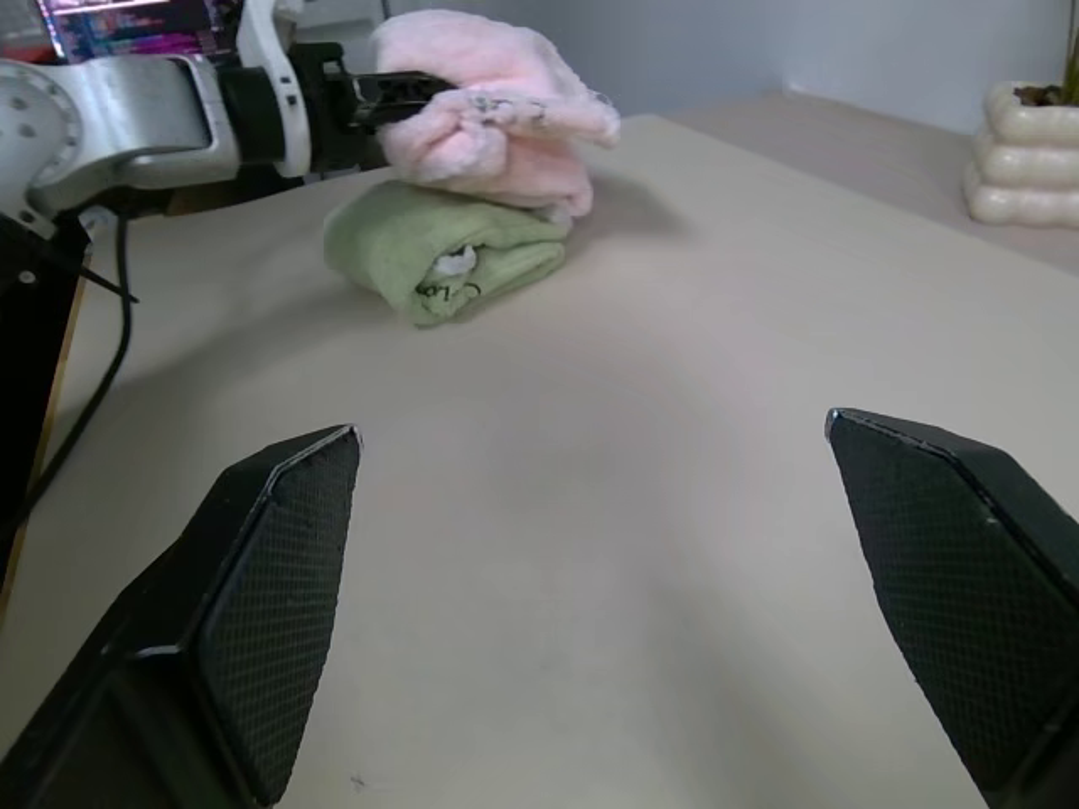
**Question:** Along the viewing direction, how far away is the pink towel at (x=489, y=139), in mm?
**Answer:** The pink towel at (x=489, y=139) sits 388 mm from the camera.

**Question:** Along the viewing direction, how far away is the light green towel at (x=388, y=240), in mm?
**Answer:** The light green towel at (x=388, y=240) sits 415 mm from the camera.

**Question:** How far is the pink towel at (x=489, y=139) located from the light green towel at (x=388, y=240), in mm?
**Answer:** Measured point to point, the pink towel at (x=489, y=139) and the light green towel at (x=388, y=240) are 88 mm apart.

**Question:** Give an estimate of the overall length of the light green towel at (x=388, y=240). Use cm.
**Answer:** Based on the photo, the length of the light green towel at (x=388, y=240) is estimated at 14.6 cm.

